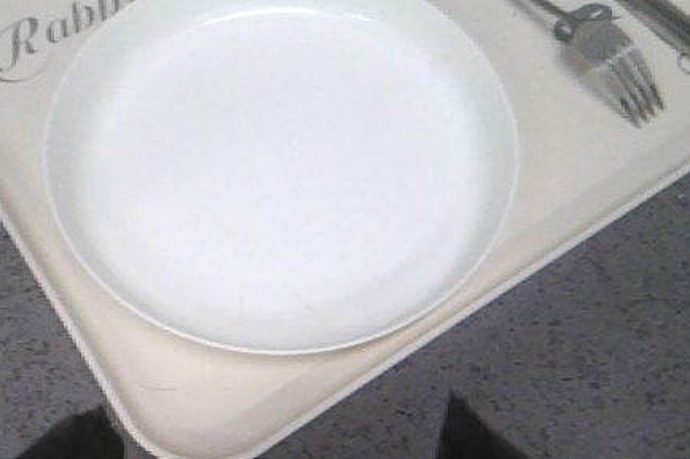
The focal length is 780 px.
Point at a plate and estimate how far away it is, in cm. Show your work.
Pixel: (281, 141)
Opposite edges: (45, 156), (517, 156)
Span in the image = 517 - 45 = 472 px
Physical span ≈ 18.5 cm
Distance from the camera = focal length × physical span / span in the image = 780 × 18.5 / 472 = 30.6 cm
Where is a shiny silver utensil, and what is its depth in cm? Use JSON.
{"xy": [678, 29], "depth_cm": 34.9}
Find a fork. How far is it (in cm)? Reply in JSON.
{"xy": [611, 56], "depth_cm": 32.8}
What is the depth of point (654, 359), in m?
0.287
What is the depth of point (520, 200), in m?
0.315
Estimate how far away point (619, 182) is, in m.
0.318
